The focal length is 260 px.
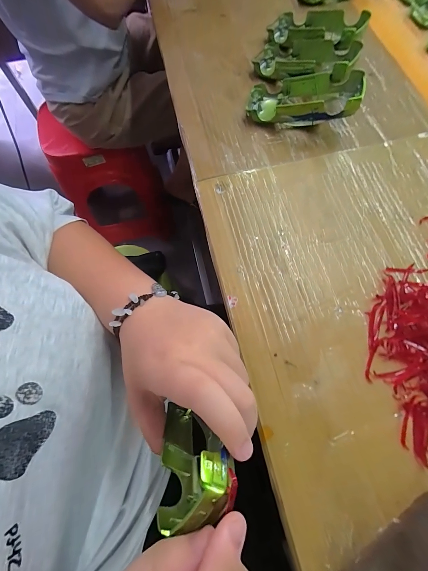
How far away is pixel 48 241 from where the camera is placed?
26.8 centimetres

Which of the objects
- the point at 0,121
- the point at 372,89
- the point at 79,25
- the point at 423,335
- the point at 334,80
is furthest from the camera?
the point at 0,121

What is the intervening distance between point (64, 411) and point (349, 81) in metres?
0.45

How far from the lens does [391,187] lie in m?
0.29

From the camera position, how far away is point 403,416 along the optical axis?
8.43 inches

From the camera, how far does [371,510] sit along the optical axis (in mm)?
190

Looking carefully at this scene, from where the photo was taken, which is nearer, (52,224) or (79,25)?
(52,224)

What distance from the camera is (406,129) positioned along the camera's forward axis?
0.32m

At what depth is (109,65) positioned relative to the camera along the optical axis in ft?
1.89

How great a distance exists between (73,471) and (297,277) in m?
0.26

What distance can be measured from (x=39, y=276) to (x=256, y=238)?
8.00 inches

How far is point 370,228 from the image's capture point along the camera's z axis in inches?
10.86

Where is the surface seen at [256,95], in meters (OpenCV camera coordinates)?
(0.056, -0.249, 0.334)

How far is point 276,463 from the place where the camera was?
0.678 ft

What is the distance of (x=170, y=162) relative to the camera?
121.0cm

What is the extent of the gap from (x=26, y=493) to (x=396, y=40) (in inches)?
26.46

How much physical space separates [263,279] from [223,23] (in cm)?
44.2

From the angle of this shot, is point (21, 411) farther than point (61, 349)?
No

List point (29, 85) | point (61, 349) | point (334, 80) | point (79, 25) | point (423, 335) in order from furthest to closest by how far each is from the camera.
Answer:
point (29, 85), point (79, 25), point (334, 80), point (423, 335), point (61, 349)

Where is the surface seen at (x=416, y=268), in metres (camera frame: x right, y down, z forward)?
(0.204, -0.017, 0.257)

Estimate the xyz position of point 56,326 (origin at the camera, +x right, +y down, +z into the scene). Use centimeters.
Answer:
(-12.9, 3.3, 20.9)

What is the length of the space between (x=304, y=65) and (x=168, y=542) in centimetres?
45.9

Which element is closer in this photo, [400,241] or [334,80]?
[400,241]
